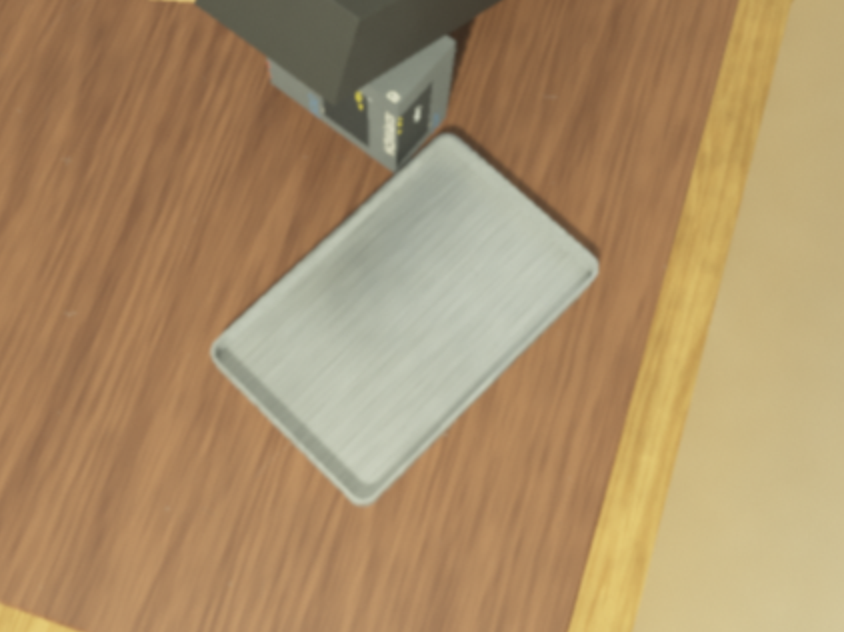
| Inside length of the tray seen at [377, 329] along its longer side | 148 mm |
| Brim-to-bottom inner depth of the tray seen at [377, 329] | 11 mm |
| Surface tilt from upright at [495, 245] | 90° |
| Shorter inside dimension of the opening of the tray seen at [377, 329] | 94 mm |
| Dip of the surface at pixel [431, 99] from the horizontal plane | 90° |
